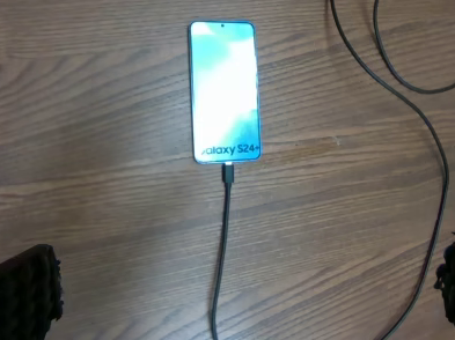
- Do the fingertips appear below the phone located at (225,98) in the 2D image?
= yes
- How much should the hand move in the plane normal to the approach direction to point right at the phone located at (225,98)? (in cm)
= left: 1.7, down: 7.9
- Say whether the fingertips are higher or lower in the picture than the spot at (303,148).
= lower
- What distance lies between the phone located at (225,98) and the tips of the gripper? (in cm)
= 33.3
